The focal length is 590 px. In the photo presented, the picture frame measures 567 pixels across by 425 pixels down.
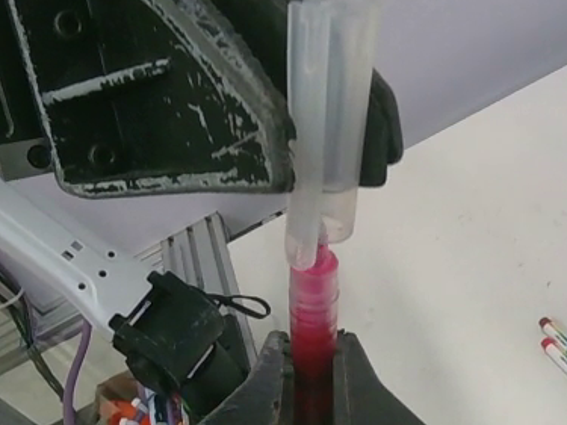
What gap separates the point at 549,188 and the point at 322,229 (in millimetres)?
552

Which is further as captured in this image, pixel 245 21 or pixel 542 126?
pixel 542 126

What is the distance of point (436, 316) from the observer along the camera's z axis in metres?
0.527

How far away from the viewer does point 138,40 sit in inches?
5.00

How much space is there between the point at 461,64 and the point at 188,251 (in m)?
0.439

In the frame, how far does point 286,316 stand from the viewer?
0.613 meters

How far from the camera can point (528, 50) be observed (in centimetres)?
80.1

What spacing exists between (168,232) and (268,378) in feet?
2.430

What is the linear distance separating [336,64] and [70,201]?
735 mm

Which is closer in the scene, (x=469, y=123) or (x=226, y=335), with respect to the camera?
(x=226, y=335)

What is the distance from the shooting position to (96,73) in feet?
0.479

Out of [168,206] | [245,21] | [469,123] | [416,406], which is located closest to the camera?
[245,21]

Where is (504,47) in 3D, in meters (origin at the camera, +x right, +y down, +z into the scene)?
(0.295, -0.219, 0.791)

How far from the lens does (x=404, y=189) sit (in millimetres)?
687

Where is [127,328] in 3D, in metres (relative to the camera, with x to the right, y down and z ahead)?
(-0.122, 0.092, 0.462)

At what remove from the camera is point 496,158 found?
657 millimetres

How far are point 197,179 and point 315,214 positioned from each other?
0.092 feet

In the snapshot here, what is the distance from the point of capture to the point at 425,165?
2.312 ft

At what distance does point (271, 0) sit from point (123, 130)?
52mm

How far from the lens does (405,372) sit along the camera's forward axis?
49.5 centimetres

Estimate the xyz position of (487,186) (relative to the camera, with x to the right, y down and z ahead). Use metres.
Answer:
(0.221, -0.028, 0.629)

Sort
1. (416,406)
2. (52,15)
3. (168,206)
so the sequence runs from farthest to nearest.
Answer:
(168,206) > (416,406) > (52,15)

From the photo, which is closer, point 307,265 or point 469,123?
point 307,265
